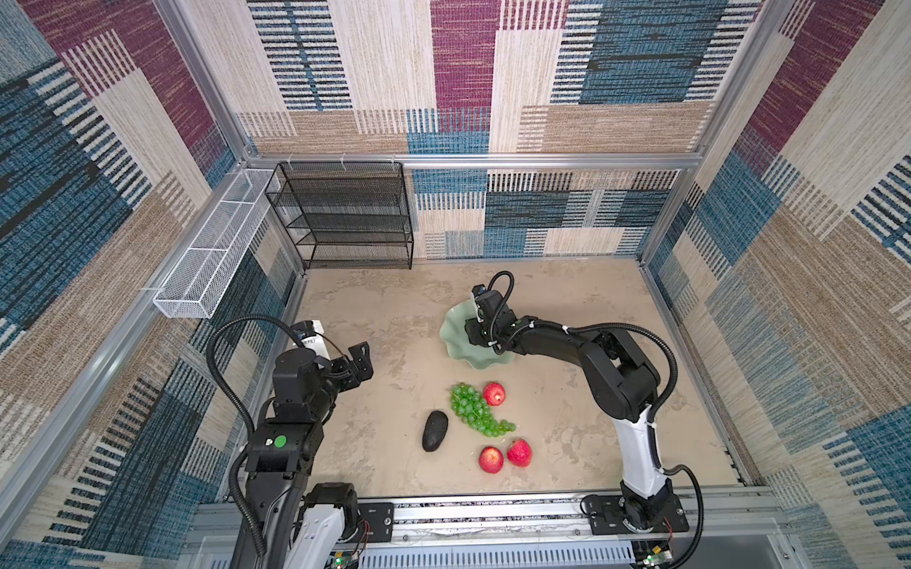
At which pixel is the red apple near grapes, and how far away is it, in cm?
(494, 393), 88.0 cm
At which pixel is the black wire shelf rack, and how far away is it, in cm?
(337, 215), 112.2 cm
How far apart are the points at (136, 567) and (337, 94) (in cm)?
100.8
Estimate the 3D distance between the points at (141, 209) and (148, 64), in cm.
27.3
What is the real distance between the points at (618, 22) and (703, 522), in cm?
103.0
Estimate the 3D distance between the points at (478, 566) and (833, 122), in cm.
104.2
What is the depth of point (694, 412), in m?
0.90
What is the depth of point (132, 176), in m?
0.63
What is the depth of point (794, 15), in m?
0.70
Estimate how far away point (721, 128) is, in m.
0.89
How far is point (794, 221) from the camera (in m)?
0.71
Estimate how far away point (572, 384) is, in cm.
94.6
